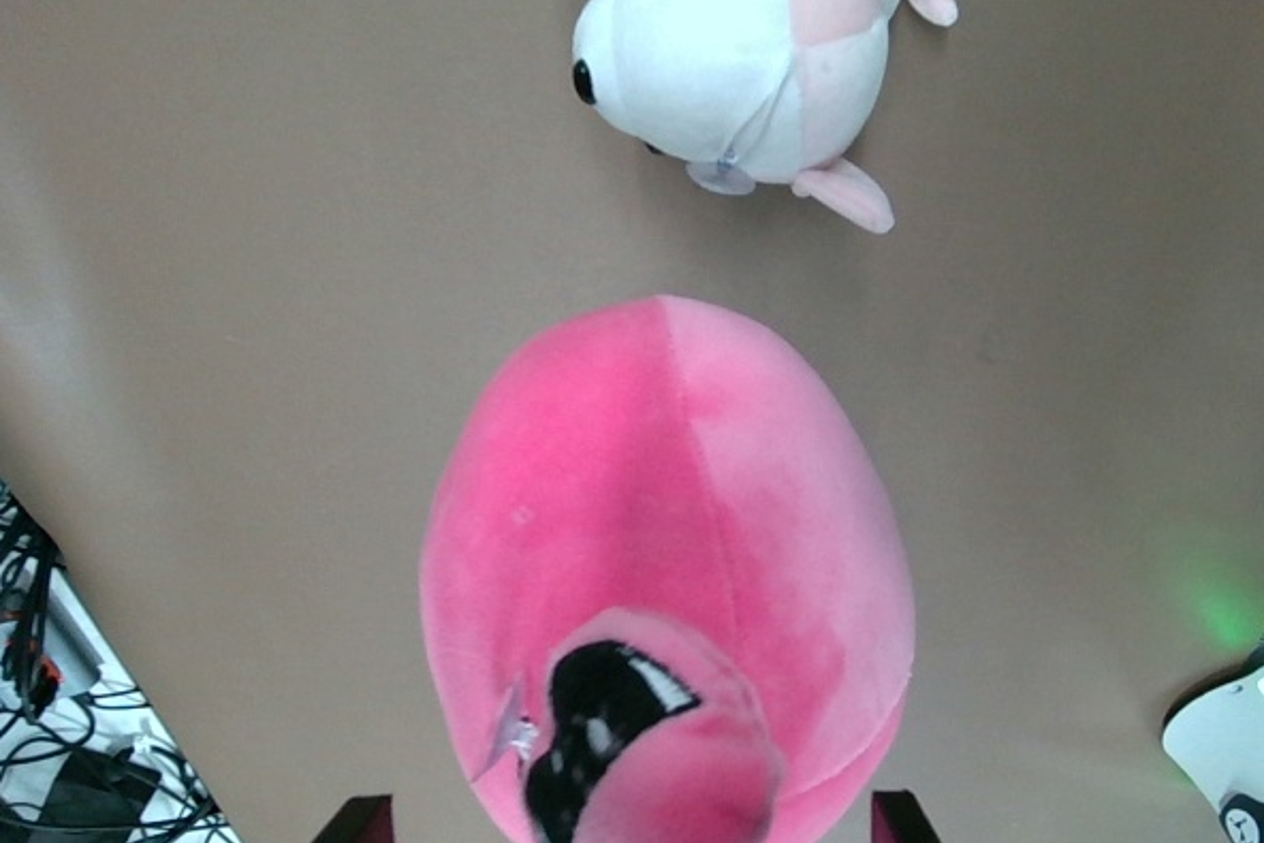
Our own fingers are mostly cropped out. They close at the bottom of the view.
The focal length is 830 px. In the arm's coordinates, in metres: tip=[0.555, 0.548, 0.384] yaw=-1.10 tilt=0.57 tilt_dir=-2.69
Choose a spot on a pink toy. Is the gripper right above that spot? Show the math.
Pink toy: pixel (667, 587)
Going straight down, the gripper lands at: (634, 807)
Offset right in the image ≈ 0.007 m
Offset up in the image ≈ 0.016 m
Image right, in the arm's axes = (cos(yaw), sin(yaw)) = (cos(-1.10), sin(-1.10)) = (0.454, -0.891)
Image up, in the arm's axes = (-sin(yaw), cos(yaw)) = (0.891, 0.454)
Move = offset right * image right + offset up * image up = 0.007 * (0.454, -0.891) + 0.016 * (0.891, 0.454) = (0.017, 0.001) m
New position = tip + move = (0.555, 0.548) + (0.017, 0.001) = (0.572, 0.549) m
Length of the move = sqrt(0.017^2 + 0.001^2) = 0.017 m
Lined up (within 0.02 m)? 0.017 < 0.02, so yes
